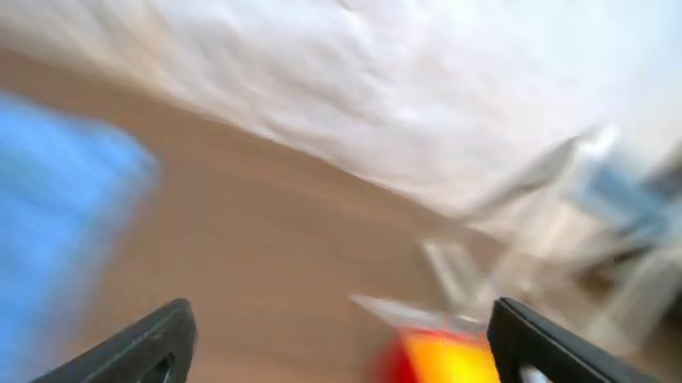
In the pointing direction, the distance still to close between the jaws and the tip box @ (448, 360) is 14 cm.
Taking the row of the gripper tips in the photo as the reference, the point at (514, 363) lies below it.
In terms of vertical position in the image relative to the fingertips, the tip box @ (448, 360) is further down.
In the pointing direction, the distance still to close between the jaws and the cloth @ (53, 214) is 15 cm.
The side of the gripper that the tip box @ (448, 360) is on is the right.
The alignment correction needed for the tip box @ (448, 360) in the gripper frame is 9 cm to the right and 19 cm down.
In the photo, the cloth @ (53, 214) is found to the left of the gripper.
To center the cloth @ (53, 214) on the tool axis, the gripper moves 23 cm to the left and 6 cm down.
